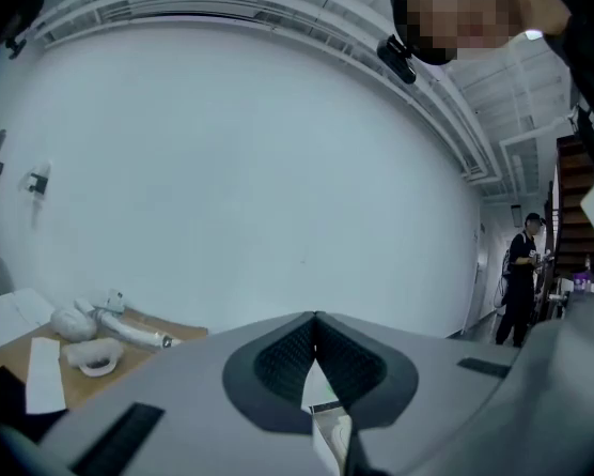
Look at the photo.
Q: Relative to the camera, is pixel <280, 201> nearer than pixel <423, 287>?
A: yep
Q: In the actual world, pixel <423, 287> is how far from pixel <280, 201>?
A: 130.0 cm
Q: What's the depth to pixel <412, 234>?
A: 103.7 cm
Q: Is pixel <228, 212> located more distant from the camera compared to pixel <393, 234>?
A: nope
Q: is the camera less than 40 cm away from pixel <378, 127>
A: nope
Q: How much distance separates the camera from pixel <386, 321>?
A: 94.2 cm
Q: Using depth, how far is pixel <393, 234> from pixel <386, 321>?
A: 60.2 cm
